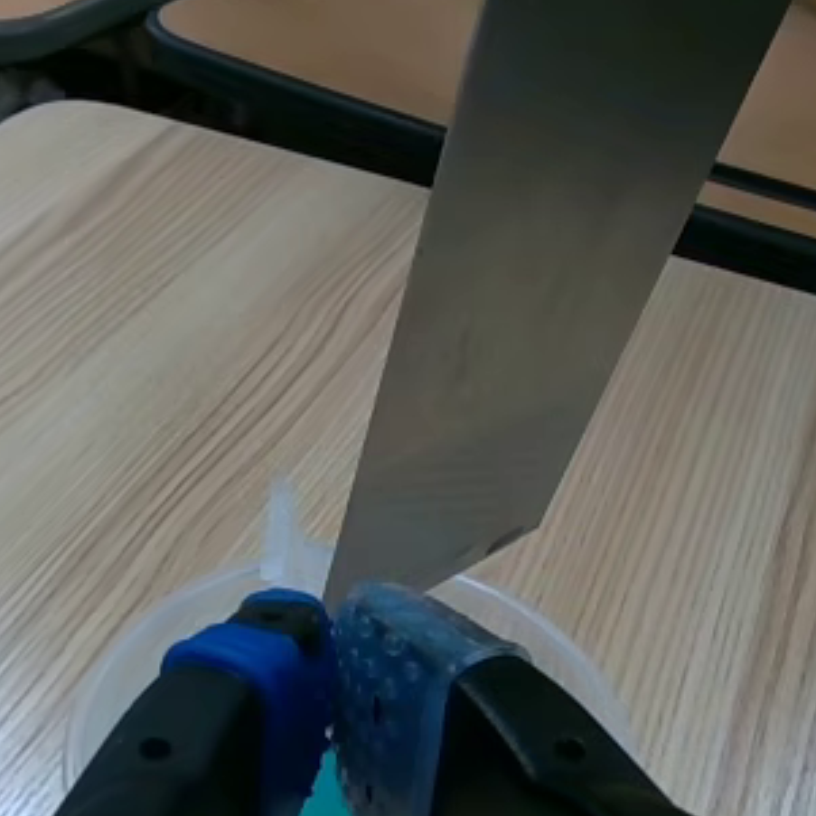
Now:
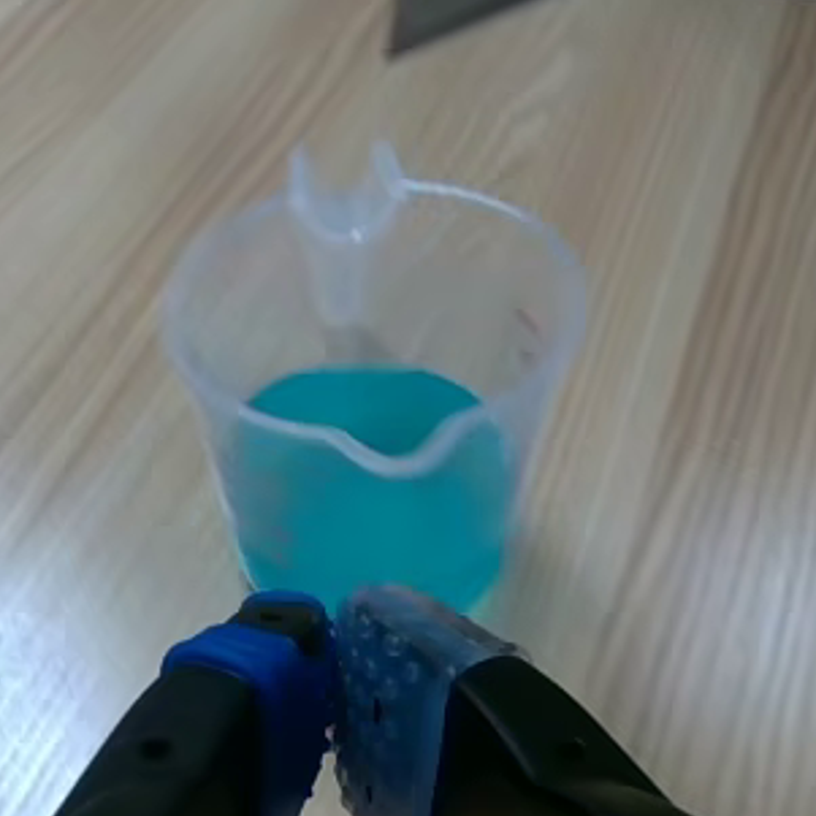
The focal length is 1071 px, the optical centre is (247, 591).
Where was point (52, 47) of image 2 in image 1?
[41, 286]
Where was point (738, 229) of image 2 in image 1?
[789, 578]
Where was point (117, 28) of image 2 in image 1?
[115, 272]
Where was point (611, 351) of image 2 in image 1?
[641, 725]
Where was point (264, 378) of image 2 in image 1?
hidden
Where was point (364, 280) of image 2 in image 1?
hidden
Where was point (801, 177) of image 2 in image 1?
out of view
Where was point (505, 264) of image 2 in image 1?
hidden
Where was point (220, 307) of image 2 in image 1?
hidden
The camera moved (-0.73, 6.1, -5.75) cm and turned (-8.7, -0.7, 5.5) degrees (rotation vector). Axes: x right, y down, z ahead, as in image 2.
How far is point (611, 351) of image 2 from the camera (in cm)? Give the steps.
Match in image 1: (641, 725)
Lens distortion: small
With the camera's turn undone = (641, 725) rotated by (8.7, 0.7, -5.5) degrees = (657, 523)
Shift in y = 523 − 351 = 172 px
Pixels from centre = 523 − 591 = -68 px
Depth = (focal length × move down − pixels from centre × move ahead) ÷ shift = (1071 × 6.1 − (-68) × (-5.75)) ÷ 172 = (6533.1 − 391) ÷ 172 = 6142.1 ÷ 172 = 35.7 cm
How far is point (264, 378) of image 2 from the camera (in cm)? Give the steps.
Match in image 1: hidden, so can't triangulate
Estimated depth ≈ 29.5 cm
